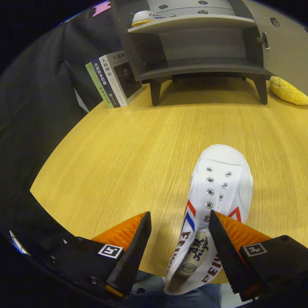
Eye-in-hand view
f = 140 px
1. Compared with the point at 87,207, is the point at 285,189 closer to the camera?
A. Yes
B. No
A
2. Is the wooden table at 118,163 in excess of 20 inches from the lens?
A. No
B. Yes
A
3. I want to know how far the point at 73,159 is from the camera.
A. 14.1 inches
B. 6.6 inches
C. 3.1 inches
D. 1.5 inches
A
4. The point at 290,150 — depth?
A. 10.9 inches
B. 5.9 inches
B
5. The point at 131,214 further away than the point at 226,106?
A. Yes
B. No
B
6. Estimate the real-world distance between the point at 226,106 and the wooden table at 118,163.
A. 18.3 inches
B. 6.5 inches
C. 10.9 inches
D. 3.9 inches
C
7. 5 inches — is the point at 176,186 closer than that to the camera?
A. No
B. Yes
A
